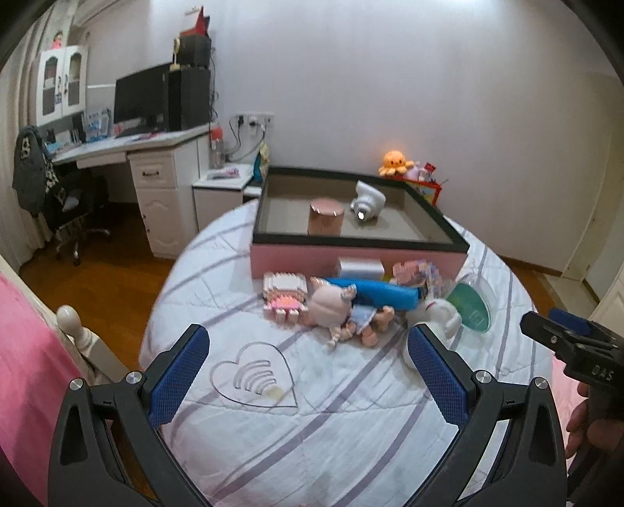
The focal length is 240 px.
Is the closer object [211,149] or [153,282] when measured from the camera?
[153,282]

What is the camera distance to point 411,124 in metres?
1.21

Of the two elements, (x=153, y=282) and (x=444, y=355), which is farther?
(x=153, y=282)

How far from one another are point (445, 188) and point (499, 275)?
4.482ft

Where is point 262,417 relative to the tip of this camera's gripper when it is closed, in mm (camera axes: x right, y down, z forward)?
(-31, 81, 12)

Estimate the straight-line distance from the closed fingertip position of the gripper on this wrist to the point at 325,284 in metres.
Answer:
0.09

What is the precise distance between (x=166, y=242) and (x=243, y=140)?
778mm

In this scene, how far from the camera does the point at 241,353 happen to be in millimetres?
185

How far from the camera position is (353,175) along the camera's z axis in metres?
0.43

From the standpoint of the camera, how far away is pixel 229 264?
273 mm

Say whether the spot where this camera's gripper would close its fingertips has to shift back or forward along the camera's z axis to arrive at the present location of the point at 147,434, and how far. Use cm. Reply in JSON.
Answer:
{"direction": "back", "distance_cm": 9.2}

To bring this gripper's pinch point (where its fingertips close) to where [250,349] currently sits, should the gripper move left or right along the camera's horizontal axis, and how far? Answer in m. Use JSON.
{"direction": "left", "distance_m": 0.046}

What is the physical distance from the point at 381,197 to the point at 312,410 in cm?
33.2

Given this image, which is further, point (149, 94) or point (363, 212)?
point (149, 94)

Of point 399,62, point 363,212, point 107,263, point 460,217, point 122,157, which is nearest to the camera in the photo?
point 363,212

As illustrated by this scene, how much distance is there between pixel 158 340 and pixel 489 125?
190.1cm

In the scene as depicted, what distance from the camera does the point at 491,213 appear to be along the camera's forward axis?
1.45 meters

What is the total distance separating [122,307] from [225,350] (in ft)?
3.90

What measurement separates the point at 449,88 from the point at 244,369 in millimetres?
1686

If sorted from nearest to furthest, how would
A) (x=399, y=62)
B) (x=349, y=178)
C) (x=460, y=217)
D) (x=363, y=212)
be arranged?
1. (x=363, y=212)
2. (x=349, y=178)
3. (x=399, y=62)
4. (x=460, y=217)

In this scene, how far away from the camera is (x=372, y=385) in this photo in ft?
0.56

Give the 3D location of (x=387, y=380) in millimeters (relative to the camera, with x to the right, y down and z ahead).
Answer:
(68, 105, 176)

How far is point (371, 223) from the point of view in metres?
0.39

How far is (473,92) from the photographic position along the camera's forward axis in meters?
0.98

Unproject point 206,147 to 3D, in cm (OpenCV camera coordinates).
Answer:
(-58.7, -64.5, 123.1)

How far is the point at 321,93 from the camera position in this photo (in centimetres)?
116.1

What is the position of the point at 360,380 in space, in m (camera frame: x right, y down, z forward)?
(0.045, 0.101, 0.176)
